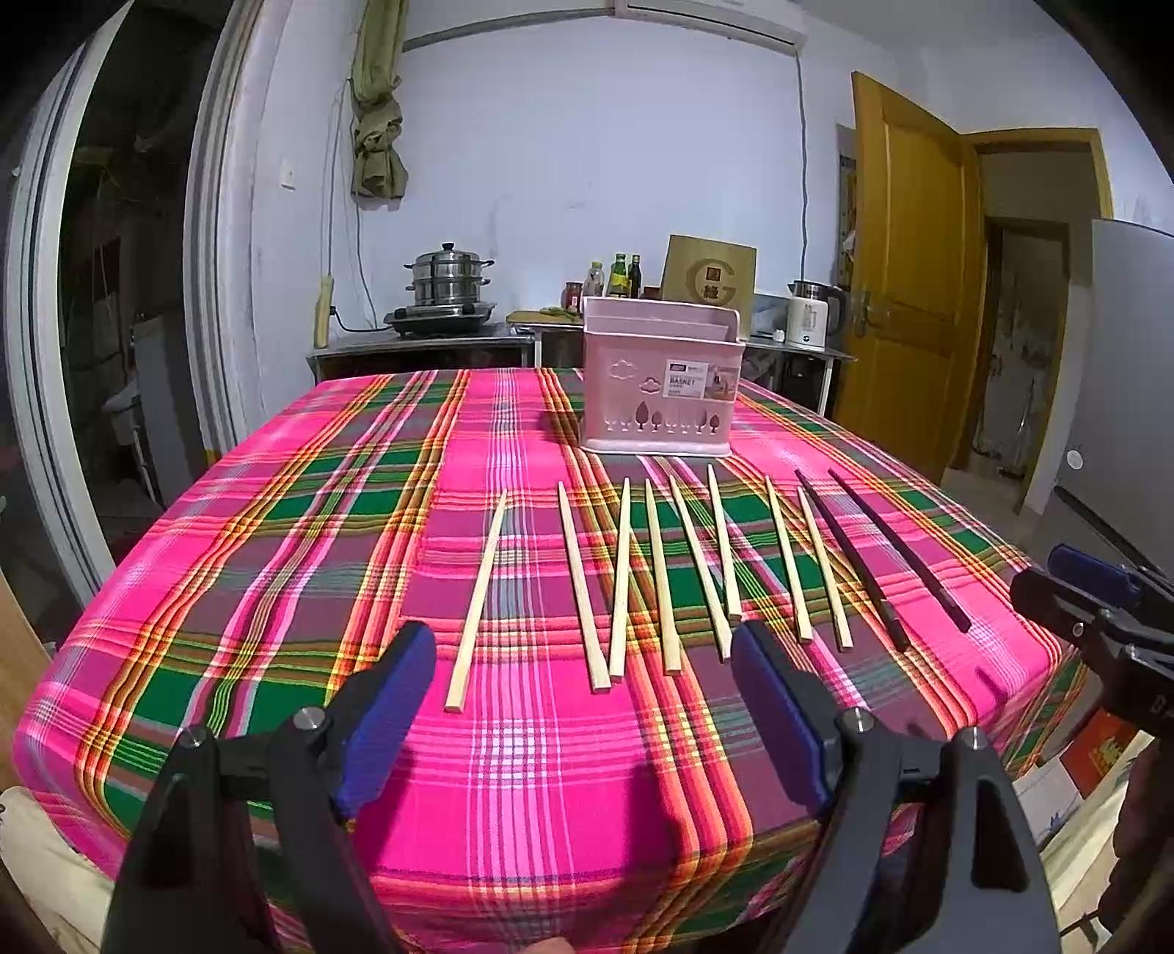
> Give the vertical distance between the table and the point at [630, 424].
around 27 millimetres
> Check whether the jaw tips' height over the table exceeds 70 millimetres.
no
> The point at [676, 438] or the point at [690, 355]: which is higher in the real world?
the point at [690, 355]
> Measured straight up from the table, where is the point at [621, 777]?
around 0 millimetres
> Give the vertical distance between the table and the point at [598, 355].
around 88 millimetres
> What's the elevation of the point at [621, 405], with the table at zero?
around 43 millimetres
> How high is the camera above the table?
around 151 millimetres
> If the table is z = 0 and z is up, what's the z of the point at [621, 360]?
around 85 millimetres
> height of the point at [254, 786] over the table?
around 79 millimetres
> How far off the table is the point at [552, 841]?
around 0 millimetres
